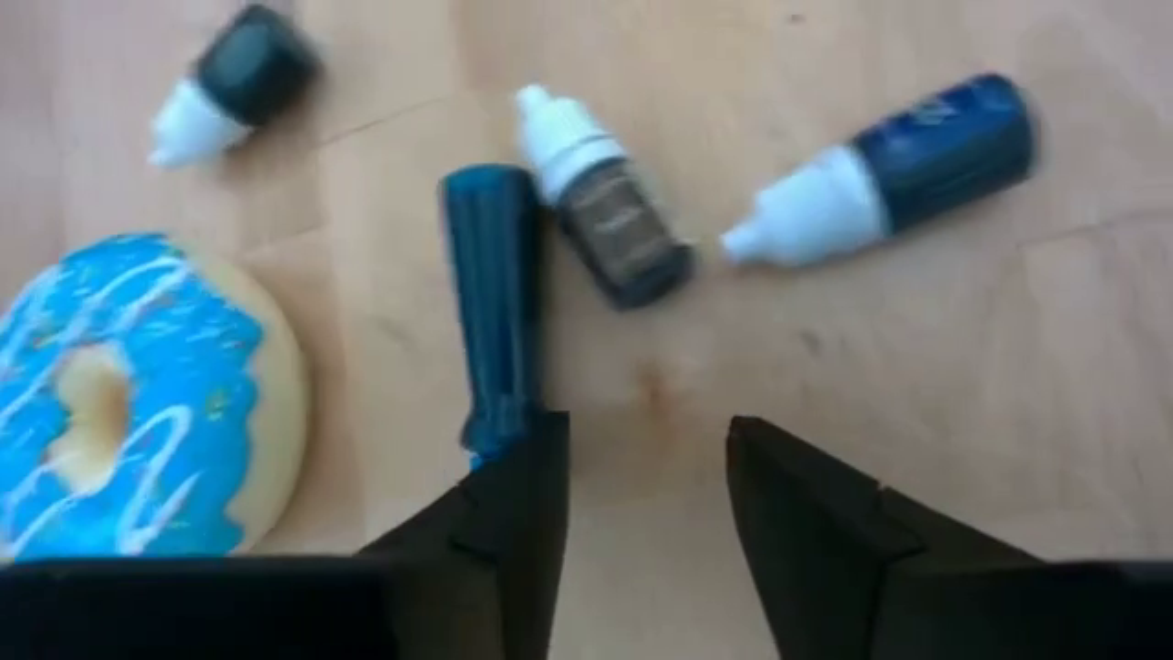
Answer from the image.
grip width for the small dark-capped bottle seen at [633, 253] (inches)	0.7
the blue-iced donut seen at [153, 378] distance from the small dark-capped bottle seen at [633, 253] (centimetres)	10.4
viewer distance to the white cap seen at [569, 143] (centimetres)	12.0
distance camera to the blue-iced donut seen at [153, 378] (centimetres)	12.3
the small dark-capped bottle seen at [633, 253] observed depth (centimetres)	11.5
